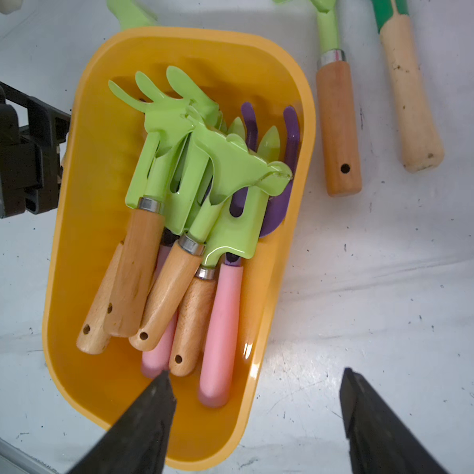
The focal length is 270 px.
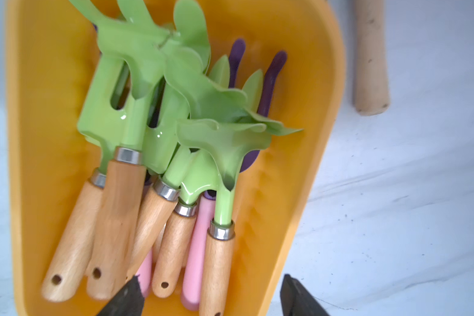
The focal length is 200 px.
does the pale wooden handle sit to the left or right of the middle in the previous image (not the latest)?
right
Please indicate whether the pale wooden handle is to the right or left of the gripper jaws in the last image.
right
